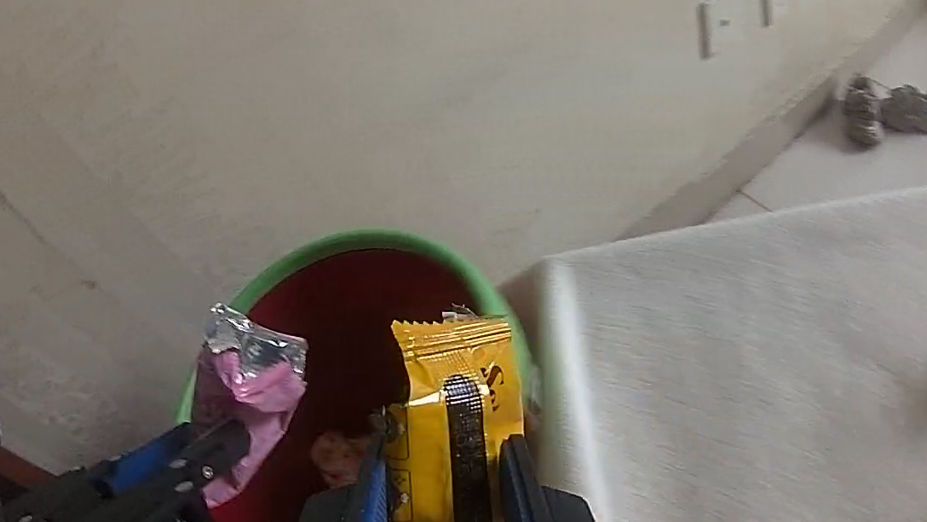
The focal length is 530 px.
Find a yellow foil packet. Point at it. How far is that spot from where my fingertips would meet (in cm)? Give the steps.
Where the fingertips would meet: pixel (444, 468), depth ≈ 12.9 cm
Yellow foil packet: pixel (453, 423), depth ≈ 11.5 cm
Forward = object depth - fingertip depth = 11.5 - 12.9 = -1.4 cm
Right of the fingertips ≈ 0.2 cm
Down from the fingertips ≈ -1.4 cm
Total distance = sqrt(forward^2 + right^2 + down^2) = sqrt((-1.4)^2 + 0.2^2 + (-1.4)^2) = 2.0 cm
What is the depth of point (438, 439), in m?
0.114
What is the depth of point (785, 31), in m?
0.653
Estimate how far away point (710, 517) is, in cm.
20.4
